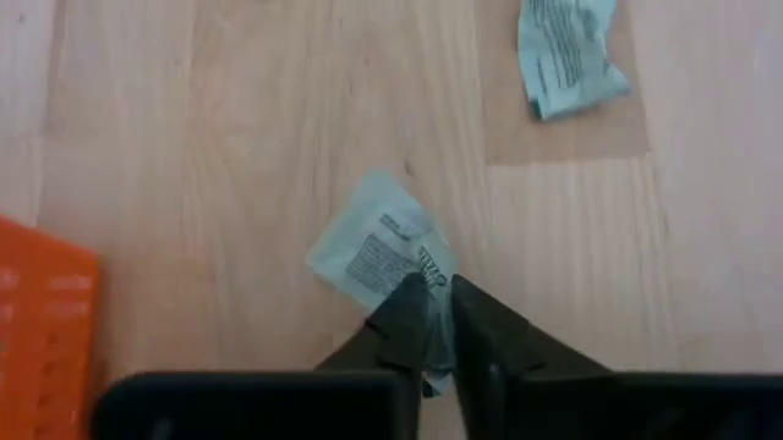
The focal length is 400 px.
Q: how far is the pale green sachet near (x=382, y=249) away from the gripper tips
No need to be exact.
A: Around 18 millimetres
